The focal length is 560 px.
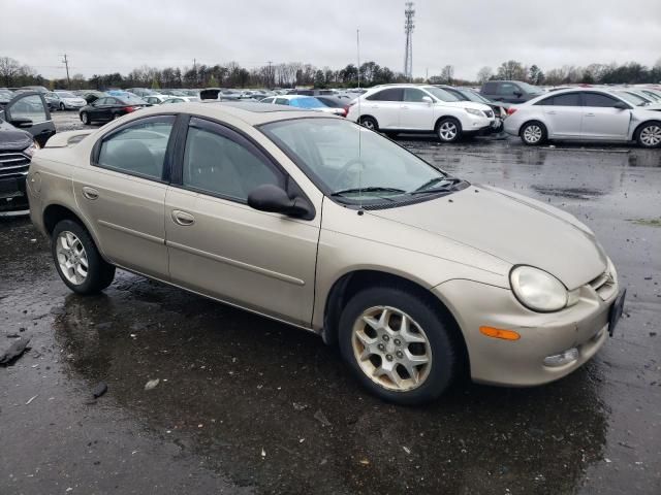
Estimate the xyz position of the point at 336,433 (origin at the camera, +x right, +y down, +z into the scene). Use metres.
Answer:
(0.03, 0.98, 2.95)

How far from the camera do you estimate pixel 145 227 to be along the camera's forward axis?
4.04 meters

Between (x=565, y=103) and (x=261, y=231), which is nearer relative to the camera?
(x=261, y=231)

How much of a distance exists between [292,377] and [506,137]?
56.1 ft

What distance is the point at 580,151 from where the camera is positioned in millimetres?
14820

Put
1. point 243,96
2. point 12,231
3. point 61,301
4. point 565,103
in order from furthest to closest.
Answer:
1. point 243,96
2. point 565,103
3. point 12,231
4. point 61,301

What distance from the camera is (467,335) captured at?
2.86m

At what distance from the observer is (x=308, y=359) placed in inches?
147

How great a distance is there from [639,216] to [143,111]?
6490 millimetres

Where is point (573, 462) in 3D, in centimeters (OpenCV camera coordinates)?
(117, 104, 271)

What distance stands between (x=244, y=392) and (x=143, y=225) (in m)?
1.50

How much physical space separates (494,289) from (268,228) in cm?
138

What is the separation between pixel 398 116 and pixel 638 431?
15.3 meters

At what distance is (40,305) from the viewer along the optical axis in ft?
15.3

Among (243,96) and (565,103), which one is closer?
(565,103)

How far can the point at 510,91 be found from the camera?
21531 millimetres

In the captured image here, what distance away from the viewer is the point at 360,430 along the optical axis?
117 inches

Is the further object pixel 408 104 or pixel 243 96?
pixel 243 96

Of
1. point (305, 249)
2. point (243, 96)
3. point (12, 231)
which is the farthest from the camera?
point (243, 96)

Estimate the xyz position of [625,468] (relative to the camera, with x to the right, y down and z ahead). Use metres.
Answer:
(1.39, 1.04, 2.65)

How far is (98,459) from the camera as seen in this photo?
276cm

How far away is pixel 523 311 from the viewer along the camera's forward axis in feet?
9.09

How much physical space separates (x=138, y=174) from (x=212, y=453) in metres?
2.24
